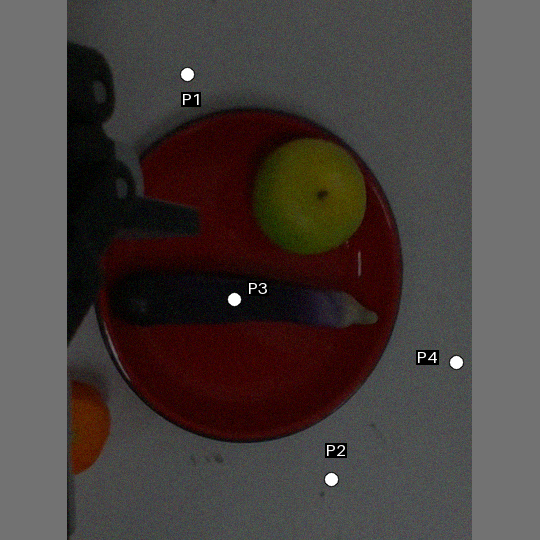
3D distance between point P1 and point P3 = 0.17 m
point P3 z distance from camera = 0.51 m
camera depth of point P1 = 0.53 m
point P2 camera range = 0.60 m
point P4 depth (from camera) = 0.65 m
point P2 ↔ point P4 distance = 0.15 m
